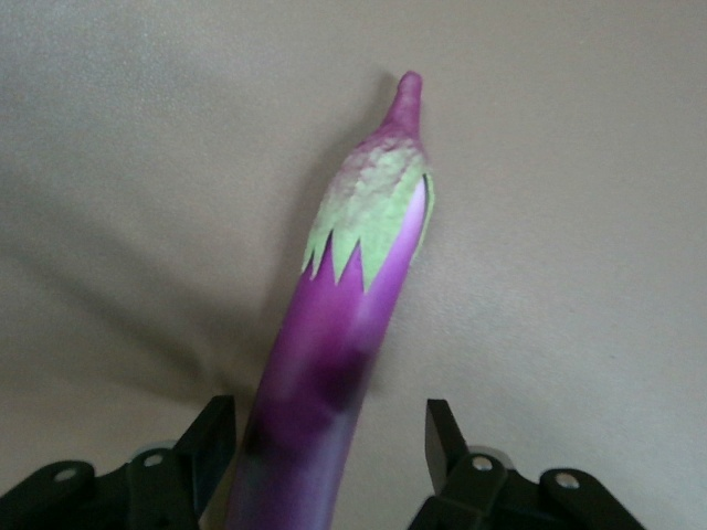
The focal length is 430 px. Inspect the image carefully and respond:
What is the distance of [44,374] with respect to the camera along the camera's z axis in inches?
5.99

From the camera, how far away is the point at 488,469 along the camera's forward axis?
10.8 cm

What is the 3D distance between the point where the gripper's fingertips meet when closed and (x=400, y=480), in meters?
0.046

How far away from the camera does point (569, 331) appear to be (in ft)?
0.622

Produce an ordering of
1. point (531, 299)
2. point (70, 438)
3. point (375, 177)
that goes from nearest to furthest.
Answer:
point (375, 177)
point (70, 438)
point (531, 299)

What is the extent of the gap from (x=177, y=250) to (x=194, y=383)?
0.167 ft

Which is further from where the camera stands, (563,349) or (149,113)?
(563,349)

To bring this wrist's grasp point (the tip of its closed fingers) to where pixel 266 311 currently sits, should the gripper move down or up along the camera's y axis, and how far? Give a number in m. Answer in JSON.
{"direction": "up", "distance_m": 0.046}

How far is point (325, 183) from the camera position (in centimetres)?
16.1

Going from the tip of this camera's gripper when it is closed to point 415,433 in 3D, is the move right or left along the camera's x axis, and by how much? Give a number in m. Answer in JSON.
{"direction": "right", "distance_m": 0.036}

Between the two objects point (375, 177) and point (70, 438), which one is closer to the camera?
point (375, 177)

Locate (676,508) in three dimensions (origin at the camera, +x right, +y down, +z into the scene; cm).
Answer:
(16.2, 12.1, 21.5)

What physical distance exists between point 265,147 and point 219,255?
0.141 ft

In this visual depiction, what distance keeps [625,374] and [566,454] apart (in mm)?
47

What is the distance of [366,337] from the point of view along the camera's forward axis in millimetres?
139

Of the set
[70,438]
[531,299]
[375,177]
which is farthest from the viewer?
[531,299]

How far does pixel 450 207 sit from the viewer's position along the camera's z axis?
17.2cm

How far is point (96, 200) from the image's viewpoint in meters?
0.147

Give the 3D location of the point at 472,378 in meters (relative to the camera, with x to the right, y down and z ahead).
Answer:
(0.050, 0.047, 0.184)

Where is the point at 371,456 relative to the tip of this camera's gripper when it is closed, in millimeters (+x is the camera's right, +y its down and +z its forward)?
(17, 17, 17)

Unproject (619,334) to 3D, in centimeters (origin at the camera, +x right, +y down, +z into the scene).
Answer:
(12.0, 2.9, 19.5)

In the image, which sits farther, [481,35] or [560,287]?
[560,287]

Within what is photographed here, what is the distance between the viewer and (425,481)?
0.604 ft

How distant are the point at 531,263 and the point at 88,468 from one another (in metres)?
0.169

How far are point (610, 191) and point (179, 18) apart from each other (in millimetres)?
182

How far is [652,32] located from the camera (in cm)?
17.7

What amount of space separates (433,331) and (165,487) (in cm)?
11.4
